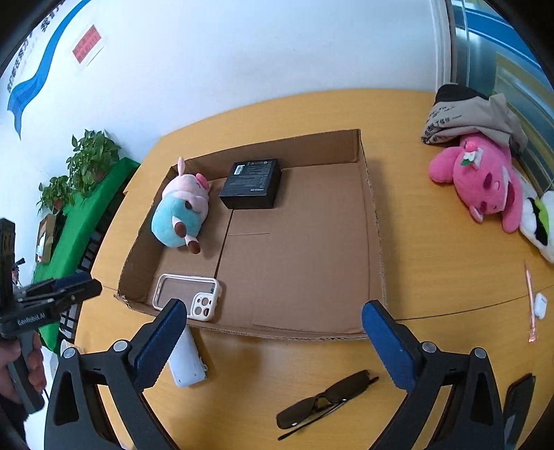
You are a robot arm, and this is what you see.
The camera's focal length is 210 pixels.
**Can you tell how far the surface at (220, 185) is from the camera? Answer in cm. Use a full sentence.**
The distance between the lens and the surface at (220, 185) is 47.4cm.

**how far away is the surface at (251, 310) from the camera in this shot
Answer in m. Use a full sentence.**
Looking through the camera, the surface at (251, 310) is about 0.306m away.

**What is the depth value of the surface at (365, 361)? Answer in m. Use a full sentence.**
The distance from the camera to the surface at (365, 361) is 0.225m.

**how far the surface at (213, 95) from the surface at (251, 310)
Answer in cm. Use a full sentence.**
The vector from the surface at (213, 95) to the surface at (251, 310) has a length of 81.7cm.

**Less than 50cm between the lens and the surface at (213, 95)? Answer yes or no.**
No

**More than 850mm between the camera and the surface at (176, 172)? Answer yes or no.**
No

